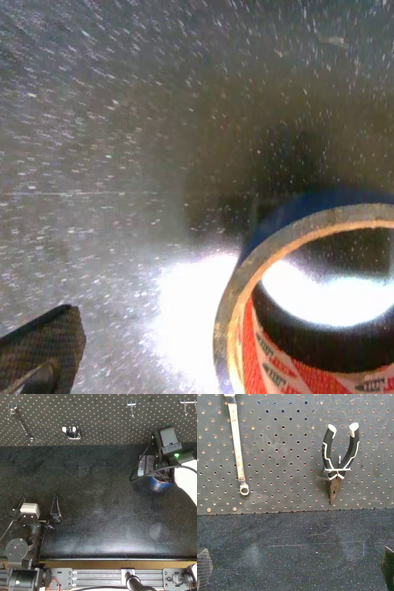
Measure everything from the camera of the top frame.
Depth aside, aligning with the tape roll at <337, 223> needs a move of 0.9 in to the right and 1.0 in up.
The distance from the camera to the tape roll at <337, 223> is 3.7 in.
